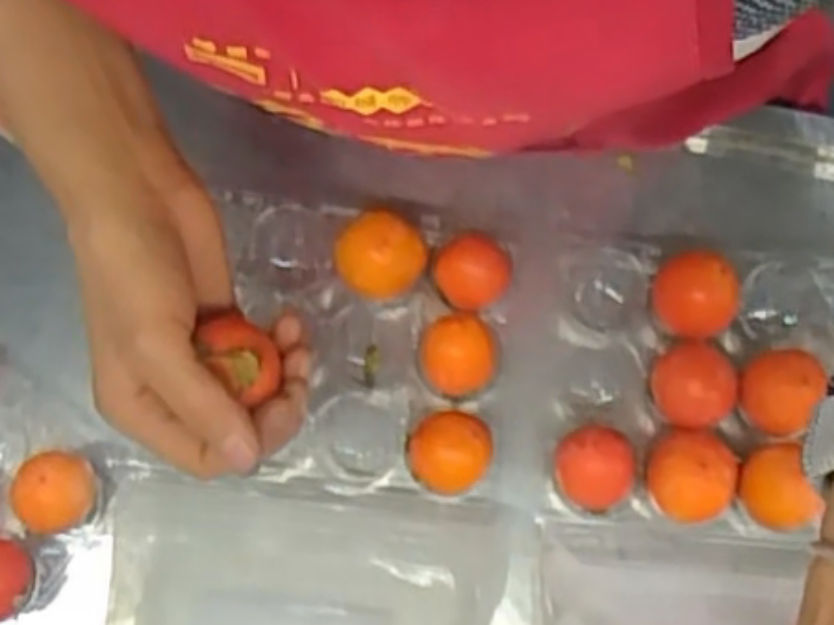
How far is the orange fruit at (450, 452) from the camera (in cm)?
57.4
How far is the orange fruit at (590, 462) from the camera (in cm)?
56.8
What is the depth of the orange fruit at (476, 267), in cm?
59.8
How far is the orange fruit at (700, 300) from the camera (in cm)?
59.0
